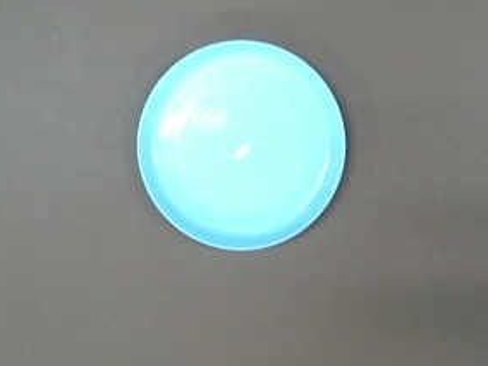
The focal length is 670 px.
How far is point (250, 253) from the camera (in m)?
0.615
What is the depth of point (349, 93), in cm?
60.3
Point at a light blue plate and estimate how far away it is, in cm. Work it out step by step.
Pixel: (243, 126)
Edges: (242, 40), (242, 250)
Apparent size = 250 - 40 = 210 px
True size ≈ 18.7 cm
Distance = focal length × true size / apparent size = 670 × 18.7 / 210 = 59.7 cm
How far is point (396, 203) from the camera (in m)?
0.607
